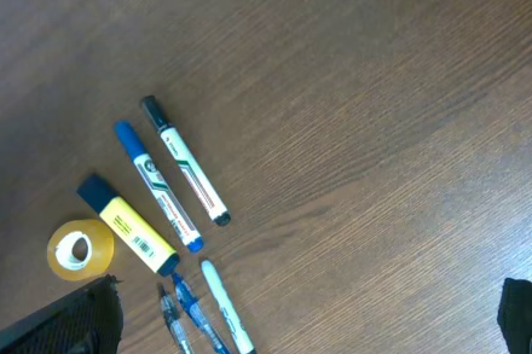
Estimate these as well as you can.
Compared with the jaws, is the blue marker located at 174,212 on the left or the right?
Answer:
left
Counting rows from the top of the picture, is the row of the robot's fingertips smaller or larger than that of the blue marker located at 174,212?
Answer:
larger
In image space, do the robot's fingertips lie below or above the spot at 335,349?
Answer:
above
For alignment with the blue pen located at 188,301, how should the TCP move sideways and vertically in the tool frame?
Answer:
left 11.4 cm, down 19.2 cm
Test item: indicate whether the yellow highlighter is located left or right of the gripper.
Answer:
left
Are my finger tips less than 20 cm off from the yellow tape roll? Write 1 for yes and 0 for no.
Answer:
0
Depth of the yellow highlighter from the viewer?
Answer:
34.8 cm
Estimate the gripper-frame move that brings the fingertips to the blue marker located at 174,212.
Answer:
left 12.6 cm, down 12.0 cm, forward 22.2 cm
